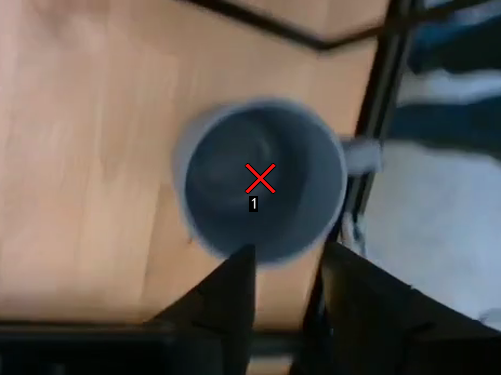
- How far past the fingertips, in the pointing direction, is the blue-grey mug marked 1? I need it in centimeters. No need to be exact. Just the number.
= 16
